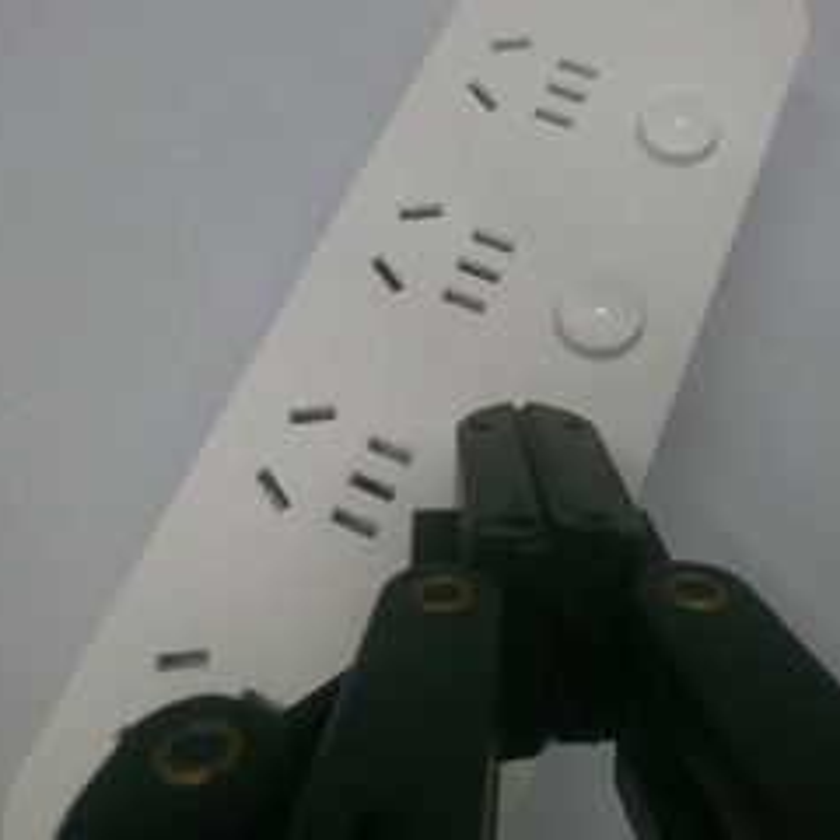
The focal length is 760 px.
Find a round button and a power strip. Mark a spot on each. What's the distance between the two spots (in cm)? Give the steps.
Round button: at (600, 309), depth ≈ 12.8 cm
Power strip: at (505, 285), depth ≈ 13.1 cm
Gap in the image plane ≈ 1.6 cm
Depth gap = 13.1 − 12.8 = 0.3 cm
Total distance = √(gap in the image plane² + depth gap²) = √(1.6² + 0.3²) = 1.6 cm
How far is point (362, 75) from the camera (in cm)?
18.7
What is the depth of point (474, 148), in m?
0.140
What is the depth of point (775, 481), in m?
0.151
